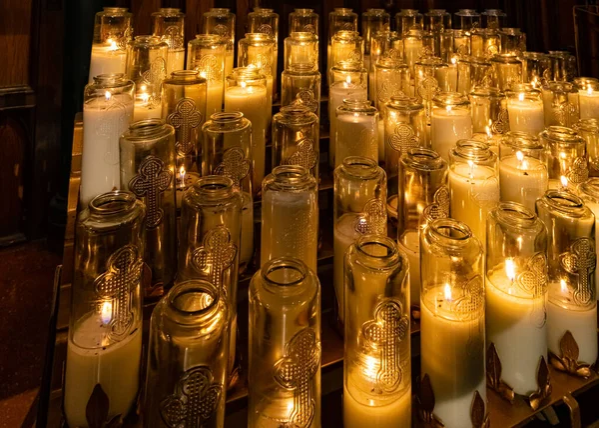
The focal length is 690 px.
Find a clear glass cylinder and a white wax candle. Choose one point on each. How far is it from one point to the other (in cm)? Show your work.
Clear glass cylinder: pixel (517, 294), depth ≈ 77.1 cm
White wax candle: pixel (515, 331), depth ≈ 76.8 cm
Difference in the image plane ≈ 4.1 cm
Depth difference = 77.1 − 76.8 = 0.3 cm
Total distance = √(difference in the image plane² + depth difference²) = √(4.1² + 0.3²) = 4.1 cm
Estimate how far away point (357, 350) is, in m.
0.687
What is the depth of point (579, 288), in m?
0.823
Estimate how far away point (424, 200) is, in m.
0.834
